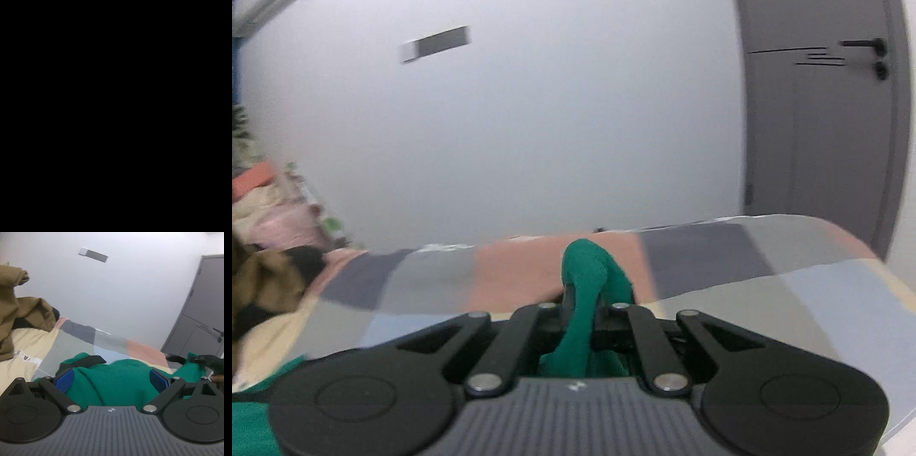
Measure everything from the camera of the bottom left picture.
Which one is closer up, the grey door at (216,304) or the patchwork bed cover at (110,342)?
The patchwork bed cover.
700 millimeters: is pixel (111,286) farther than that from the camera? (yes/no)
Yes.
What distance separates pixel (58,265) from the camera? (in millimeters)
1186 millimeters.
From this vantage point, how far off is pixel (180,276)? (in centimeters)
142.2 centimeters.
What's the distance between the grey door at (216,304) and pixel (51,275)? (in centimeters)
194.2 centimeters.
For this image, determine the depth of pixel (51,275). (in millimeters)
1225 millimeters.
